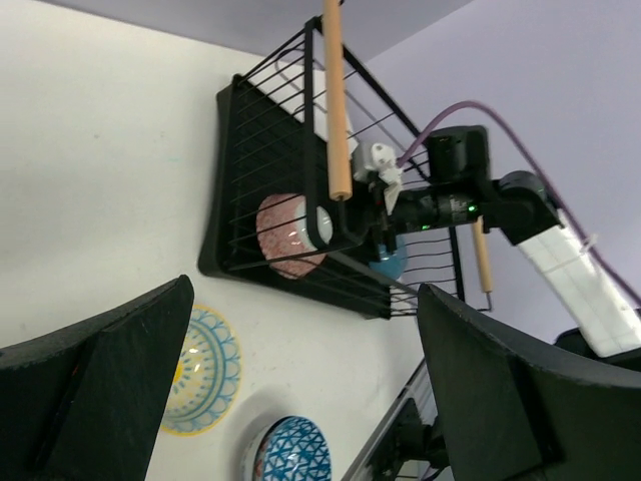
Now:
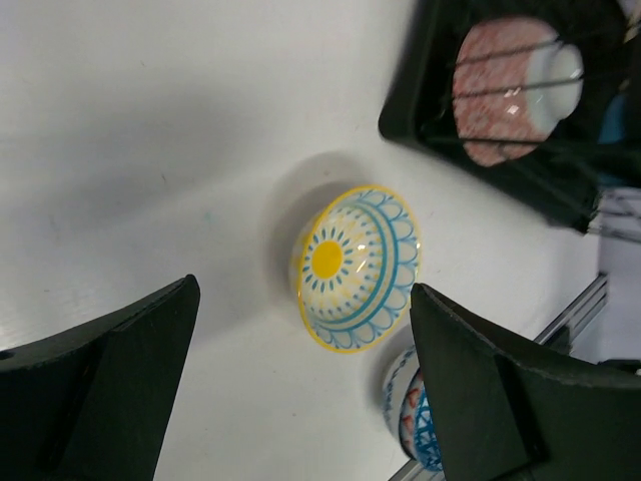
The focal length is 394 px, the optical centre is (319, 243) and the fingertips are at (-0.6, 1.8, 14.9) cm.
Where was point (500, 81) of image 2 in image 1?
[280, 219]
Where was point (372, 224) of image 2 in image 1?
[201, 336]
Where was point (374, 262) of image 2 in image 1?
[208, 364]
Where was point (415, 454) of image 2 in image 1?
out of view
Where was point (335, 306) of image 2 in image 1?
[180, 405]
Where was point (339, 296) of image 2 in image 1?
[183, 397]
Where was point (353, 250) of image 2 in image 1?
[190, 358]
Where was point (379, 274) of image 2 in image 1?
[213, 373]
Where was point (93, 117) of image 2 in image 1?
out of view
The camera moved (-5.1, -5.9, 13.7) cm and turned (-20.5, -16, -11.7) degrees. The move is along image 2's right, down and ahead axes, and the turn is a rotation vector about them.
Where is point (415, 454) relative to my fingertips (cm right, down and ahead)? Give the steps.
Match in image 1: out of view, so can't triangulate
Depth by eye ~ 33.3 cm
Right of the camera ~ 8.2 cm
Down from the camera ~ 18.1 cm
Offset = (right, down, depth) - fingertips = (8.2, 18.1, 33.3) - (-0.6, 1.8, 14.9) = (8.8, 16.3, 18.4) cm
Would closing now pinch that exact spot? no
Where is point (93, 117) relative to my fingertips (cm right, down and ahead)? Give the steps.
Match in image 1: out of view, so can't triangulate
Depth by eye ~ 21.2 cm
Right of the camera = (x - centre x) * depth / focal length = (93 - 319) * 21.2 / 394 = -12.2 cm
Down from the camera = (y - centre y) * depth / focal length = (117 - 243) * 21.2 / 394 = -6.8 cm
Offset = (right, down, depth) - fingertips = (-12.2, -6.8, 21.2) - (-0.6, 1.8, 14.9) = (-11.6, -8.6, 6.3) cm
Would closing now pinch that exact spot? no
